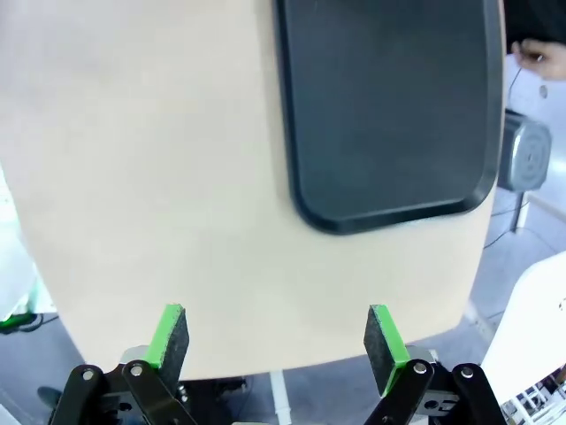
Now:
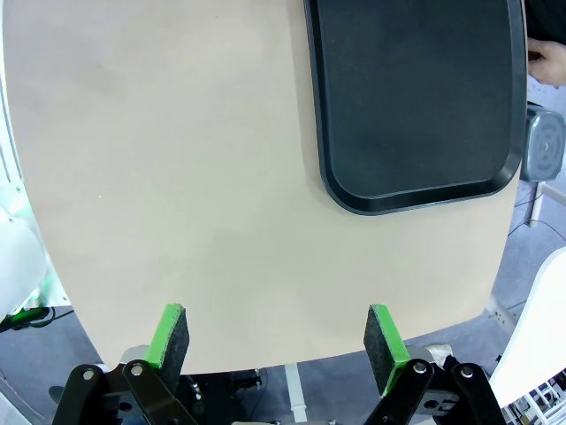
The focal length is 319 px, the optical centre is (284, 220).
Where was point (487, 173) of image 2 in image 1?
[460, 194]
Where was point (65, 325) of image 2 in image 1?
[52, 330]
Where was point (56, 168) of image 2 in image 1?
[41, 187]
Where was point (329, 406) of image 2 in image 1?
[315, 409]
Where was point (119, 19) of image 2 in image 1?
[99, 45]
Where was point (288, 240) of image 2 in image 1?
[261, 258]
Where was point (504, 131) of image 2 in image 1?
[479, 151]
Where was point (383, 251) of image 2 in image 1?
[354, 269]
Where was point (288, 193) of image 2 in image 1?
[260, 214]
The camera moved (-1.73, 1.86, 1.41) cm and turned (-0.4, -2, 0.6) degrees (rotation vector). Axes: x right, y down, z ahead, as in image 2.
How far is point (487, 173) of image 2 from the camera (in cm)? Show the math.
In image 1: (460, 194)
Lens distortion: too large to triangulate
Depth ≈ 32.9 cm
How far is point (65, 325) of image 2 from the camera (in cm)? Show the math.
In image 1: (52, 330)
Lens distortion: too large to triangulate
Depth ≈ 139.9 cm
